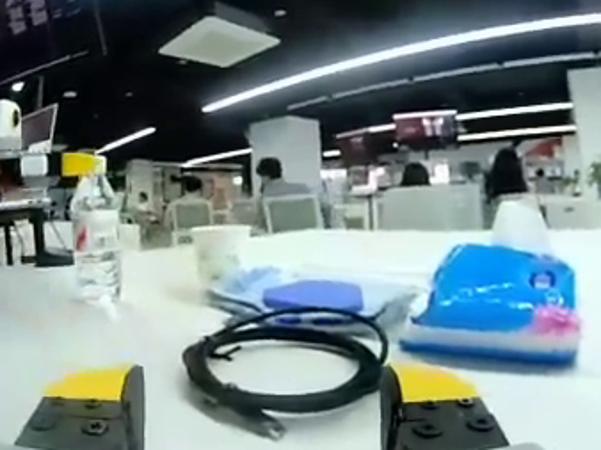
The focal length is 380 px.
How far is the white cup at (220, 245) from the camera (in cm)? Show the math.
True span ≈ 6.3 cm
Edges: (220, 226), (220, 280)
Apparent span = 280 - 226 = 54 px
Depth = focal length × true span / apparent span = 380 × 6.3 / 54 = 44.3 cm
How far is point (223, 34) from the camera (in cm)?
360.7
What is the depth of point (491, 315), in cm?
20.4
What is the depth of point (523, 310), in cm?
19.0
